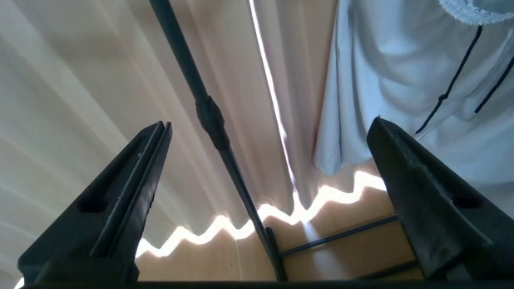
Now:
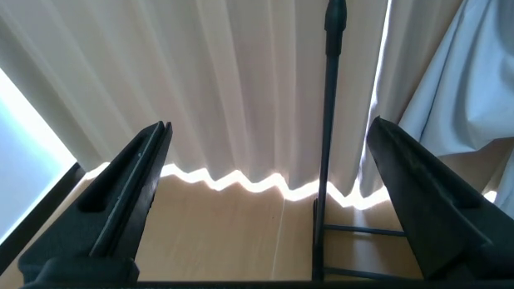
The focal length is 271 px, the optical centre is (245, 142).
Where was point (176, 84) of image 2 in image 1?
[72, 177]
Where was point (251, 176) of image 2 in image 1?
[194, 230]
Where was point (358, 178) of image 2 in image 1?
[295, 194]
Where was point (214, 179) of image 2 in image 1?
[158, 246]
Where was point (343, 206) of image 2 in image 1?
[292, 224]
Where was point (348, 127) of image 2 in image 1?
[271, 158]
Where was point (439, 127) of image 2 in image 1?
[349, 143]
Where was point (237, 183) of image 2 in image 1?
[184, 240]
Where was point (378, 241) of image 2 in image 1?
[334, 247]
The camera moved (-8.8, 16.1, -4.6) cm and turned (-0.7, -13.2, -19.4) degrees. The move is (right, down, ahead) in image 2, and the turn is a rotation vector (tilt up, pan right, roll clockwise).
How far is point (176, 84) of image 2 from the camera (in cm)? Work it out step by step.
Same point in image 1: (72, 177)
Lens distortion: small
Corrected for the turn = (72, 177) rotated by (0.7, 13.2, 19.4) degrees = (148, 127)
Parallax in y = 127 − 84 = 43 px
Pixels from centre = 127 − 142 = -15 px
Depth = (focal length × move down − pixels from centre × move ahead) / parallax = (271 × 16.1 − (-15) × (-4.6)) / 43 = (4363.1 − 69) / 43 = 4294.1 / 43 = 99.9 cm
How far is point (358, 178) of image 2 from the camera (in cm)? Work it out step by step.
Same point in image 1: (295, 194)
Lens distortion: small
Corrected for the turn = (295, 194) rotated by (0.7, 13.2, 19.4) degrees = (341, 219)
Parallax in y = 219 − 178 = 41 px
Pixels from centre = 219 − 142 = 77 px
Depth = (focal length × move down − pixels from centre × move ahead) / parallax = (271 × 16.1 − 77 × (-4.6)) / 41 = (4363.1 − (-354.2)) / 41 = 4717.3 / 41 = 115.1 cm
